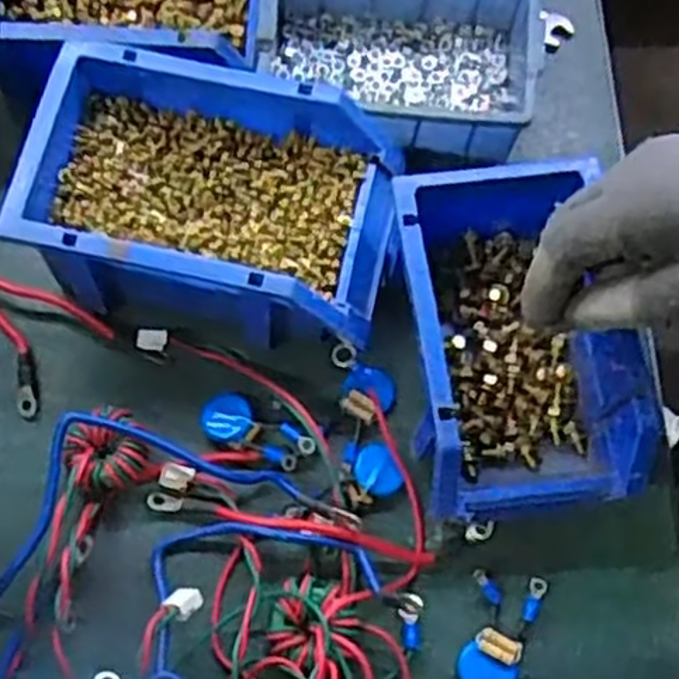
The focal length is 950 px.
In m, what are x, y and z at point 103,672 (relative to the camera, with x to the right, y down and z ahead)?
(-0.115, 0.162, 0.446)

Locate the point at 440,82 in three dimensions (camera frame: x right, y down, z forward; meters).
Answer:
(0.056, -0.146, 0.562)

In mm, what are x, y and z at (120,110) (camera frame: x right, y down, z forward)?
(-115, -118, 497)

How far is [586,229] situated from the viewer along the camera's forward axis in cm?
39.3

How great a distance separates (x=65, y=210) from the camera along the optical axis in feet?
1.55

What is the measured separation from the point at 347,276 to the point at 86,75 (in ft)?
0.55

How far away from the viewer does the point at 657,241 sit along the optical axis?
387 mm

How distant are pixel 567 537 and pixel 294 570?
0.454 feet

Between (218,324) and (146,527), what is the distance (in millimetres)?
115

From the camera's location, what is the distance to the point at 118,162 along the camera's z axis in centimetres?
48.9

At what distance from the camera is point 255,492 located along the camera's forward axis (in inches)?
18.85

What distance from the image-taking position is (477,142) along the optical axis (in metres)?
0.52

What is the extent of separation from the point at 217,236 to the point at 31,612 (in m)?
0.20

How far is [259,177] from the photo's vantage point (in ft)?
1.62

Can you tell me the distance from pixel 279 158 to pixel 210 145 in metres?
0.04

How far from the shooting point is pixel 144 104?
1.641 ft

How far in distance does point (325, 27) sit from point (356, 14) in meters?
0.02

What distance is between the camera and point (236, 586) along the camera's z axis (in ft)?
1.54
